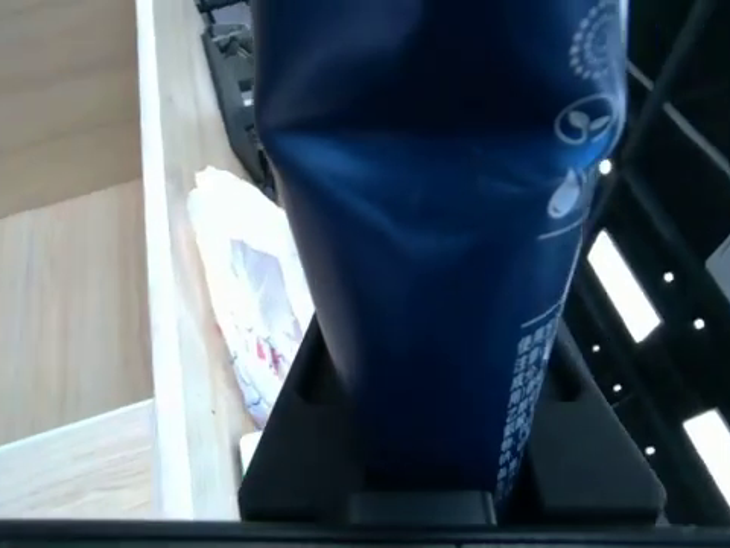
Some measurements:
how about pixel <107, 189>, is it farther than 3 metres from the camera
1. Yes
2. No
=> 2
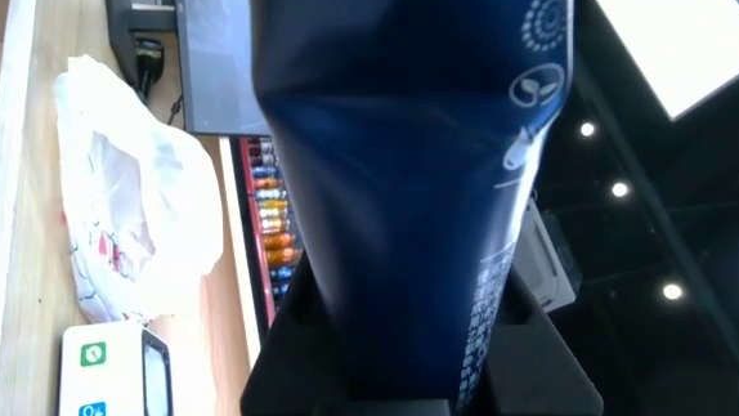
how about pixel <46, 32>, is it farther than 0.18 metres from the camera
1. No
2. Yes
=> 2
